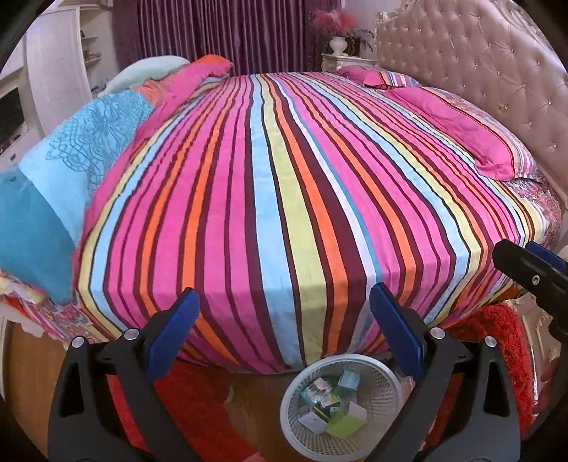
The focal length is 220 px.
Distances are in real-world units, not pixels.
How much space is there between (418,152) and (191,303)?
0.518m

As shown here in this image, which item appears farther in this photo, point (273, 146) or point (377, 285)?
point (273, 146)

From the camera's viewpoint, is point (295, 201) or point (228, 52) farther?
point (228, 52)

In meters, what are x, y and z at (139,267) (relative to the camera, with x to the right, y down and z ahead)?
(-0.189, 0.048, 0.239)

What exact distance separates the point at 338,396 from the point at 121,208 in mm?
641

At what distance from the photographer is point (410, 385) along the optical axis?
467mm

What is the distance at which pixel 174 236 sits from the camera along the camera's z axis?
0.267 metres

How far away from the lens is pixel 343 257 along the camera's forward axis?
24.4 cm

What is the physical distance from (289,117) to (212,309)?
491 mm

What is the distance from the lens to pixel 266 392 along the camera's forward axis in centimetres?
50.3

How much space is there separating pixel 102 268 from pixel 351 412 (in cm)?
54.5

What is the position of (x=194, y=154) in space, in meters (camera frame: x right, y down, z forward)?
(-0.186, -0.161, 0.410)

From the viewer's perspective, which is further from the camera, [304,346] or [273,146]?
[273,146]

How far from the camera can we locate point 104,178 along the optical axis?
337mm

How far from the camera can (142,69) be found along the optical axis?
567 mm

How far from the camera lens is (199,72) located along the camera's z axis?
740 millimetres

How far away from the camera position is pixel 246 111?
574 millimetres

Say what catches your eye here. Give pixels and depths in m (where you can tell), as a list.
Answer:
- white mesh basket (385, 376)
- striped cover (269, 184): 0.326 m
- pink pillow (458, 132): 0.483 m
- red rug (496, 327)
